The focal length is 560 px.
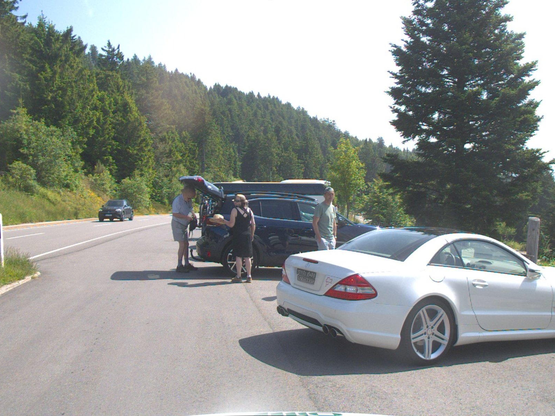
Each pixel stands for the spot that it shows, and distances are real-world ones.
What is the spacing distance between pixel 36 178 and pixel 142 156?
111 ft

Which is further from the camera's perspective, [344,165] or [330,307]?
[344,165]

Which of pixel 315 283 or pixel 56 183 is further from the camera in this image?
pixel 56 183

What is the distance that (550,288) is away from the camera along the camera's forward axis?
6.42m

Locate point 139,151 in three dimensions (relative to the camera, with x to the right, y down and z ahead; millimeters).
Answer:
(-19539, -7645, 79217)

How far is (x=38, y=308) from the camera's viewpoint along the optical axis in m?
7.69

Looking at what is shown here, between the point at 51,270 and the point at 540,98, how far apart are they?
56.7 ft

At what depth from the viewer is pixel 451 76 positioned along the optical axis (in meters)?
19.6

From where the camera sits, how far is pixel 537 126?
19.7m

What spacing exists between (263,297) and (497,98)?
520 inches

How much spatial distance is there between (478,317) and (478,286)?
30 centimetres

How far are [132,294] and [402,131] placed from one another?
1568 centimetres

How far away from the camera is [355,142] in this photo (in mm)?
26889

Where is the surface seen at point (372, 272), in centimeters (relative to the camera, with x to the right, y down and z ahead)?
(92, 60, 543)

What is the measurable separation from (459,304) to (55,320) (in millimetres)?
4832

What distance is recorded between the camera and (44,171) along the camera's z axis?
55.6 m

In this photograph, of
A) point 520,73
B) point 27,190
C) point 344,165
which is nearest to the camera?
point 520,73

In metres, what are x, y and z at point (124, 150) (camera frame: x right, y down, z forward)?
(-21.58, -7.68, 78.46)

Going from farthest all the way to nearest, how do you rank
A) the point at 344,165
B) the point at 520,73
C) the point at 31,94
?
1. the point at 31,94
2. the point at 344,165
3. the point at 520,73

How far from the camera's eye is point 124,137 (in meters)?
78.6

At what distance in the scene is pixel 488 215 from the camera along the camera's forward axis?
18628 millimetres

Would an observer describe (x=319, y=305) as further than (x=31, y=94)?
No

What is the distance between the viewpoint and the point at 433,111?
19820 millimetres
